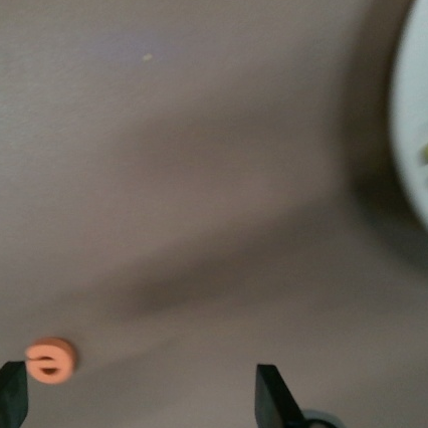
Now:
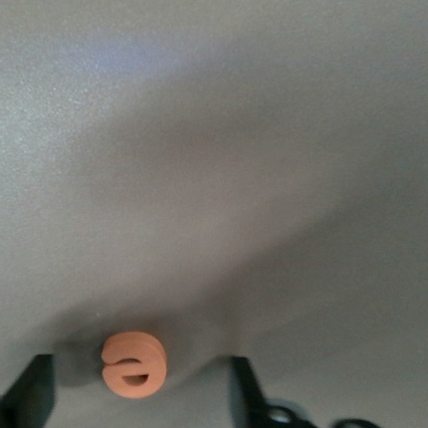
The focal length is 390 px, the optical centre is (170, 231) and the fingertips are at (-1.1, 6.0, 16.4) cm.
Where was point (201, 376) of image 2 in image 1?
[106, 370]
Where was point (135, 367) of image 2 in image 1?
[49, 362]
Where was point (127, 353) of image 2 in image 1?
[44, 353]
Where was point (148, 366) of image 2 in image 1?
[59, 362]
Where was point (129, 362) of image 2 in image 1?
[45, 359]
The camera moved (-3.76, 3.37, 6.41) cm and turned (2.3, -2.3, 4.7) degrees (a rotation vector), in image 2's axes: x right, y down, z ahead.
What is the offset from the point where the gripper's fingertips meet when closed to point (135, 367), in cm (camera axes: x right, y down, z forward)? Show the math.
Match in image 1: (49, 362)
Lens distortion: small
Corrected for the turn = (49, 362) rotated by (-2.3, 2.3, -4.7) degrees = (76, 387)
Parallax in x = 76 − 135 = -59 px
Pixels from centre = 76 − 170 = -94 px
Depth = (focal length × move right − pixels from centre × move ahead) ÷ parallax = (390 × (-3.76) − (-94) × 6.41) ÷ (-59) = (-1466.4 − (-602.54)) ÷ (-59) = -863.86 ÷ (-59) = 14.6 cm
Right of the camera = (x − centre x) × depth ÷ focal length = (135 − 170) × 14.6 ÷ 390 = -1.3 cm
Down from the camera = (y − centre y) × depth ÷ focal length = (367 − 231) × 14.6 ÷ 390 = 5.1 cm
Offset = (right, down, depth) − fingertips = (-1.3, 5.1, 14.6) − (-1.1, 6.0, 16.4) = (-0.2, -0.9, -1.8) cm
If I closed now, would that point be between the fingertips? maybe
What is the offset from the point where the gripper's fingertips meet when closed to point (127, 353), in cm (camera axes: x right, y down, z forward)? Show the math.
Match in image 1: (44, 353)
Lens distortion: small
Corrected for the turn = (44, 353) rotated by (-2.3, 2.3, -4.7) degrees = (70, 378)
Parallax in x = 70 − 127 = -57 px
Pixels from centre = 70 − 170 = -100 px
Depth = (focal length × move right − pixels from centre × move ahead) ÷ parallax = (390 × (-3.76) − (-100) × 6.41) ÷ (-57) = (-1466.4 − (-641)) ÷ (-57) = -825.4 ÷ (-57) = 14.5 cm
Right of the camera = (x − centre x) × depth ÷ focal length = (127 − 170) × 14.5 ÷ 390 = -1.6 cm
Down from the camera = (y − centre y) × depth ÷ focal length = (353 − 231) × 14.5 ÷ 390 = 4.5 cm
Offset = (right, down, depth) − fingertips = (-1.6, 4.5, 14.5) − (-1.1, 6.0, 16.4) = (-0.5, -1.5, -1.9) cm
If I closed now, would that point be between the fingertips? maybe
